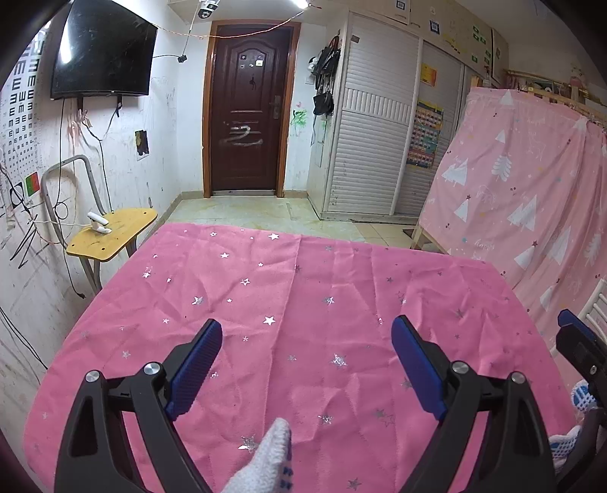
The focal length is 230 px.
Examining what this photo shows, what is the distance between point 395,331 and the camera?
10.9 cm

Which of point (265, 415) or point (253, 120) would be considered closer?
point (265, 415)

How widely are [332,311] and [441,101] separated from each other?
2.554m

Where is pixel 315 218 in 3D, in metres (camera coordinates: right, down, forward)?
(0.097, -0.379, 2.191)

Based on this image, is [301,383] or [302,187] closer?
[301,383]

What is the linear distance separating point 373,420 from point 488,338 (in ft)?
0.582

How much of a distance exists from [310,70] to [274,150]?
0.971m

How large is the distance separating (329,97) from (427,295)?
6.143ft

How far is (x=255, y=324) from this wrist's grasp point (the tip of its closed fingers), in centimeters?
8.3

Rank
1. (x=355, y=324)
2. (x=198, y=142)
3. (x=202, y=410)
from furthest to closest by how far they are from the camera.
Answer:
1. (x=198, y=142)
2. (x=355, y=324)
3. (x=202, y=410)

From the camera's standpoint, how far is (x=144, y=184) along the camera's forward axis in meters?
1.400

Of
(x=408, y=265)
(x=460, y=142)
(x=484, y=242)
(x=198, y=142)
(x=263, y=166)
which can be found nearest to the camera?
(x=408, y=265)

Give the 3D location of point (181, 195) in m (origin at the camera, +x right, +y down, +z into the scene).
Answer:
(-1.397, -0.711, 2.312)

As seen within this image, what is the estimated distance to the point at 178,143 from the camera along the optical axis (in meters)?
1.975

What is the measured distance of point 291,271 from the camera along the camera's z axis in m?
0.265

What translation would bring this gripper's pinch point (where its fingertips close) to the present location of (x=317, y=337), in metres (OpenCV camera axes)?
(0.011, 0.033, 0.063)

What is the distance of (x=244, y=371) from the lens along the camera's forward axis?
157mm

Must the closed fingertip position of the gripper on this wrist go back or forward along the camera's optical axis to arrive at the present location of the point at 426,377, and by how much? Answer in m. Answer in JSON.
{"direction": "back", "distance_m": 0.060}

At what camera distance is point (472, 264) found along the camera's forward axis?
1.068ft

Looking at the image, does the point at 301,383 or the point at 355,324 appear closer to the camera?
the point at 301,383

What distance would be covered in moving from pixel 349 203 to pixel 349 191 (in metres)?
0.127

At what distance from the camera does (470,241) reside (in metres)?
1.236

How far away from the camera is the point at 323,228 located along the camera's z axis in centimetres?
204.0

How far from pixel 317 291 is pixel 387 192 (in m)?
2.147

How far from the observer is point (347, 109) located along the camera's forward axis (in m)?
1.602

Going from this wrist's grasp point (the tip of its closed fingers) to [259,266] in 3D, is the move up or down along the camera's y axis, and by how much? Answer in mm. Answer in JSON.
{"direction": "up", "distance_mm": 26}

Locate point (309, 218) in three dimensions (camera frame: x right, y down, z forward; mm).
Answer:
(39, -377, 2179)
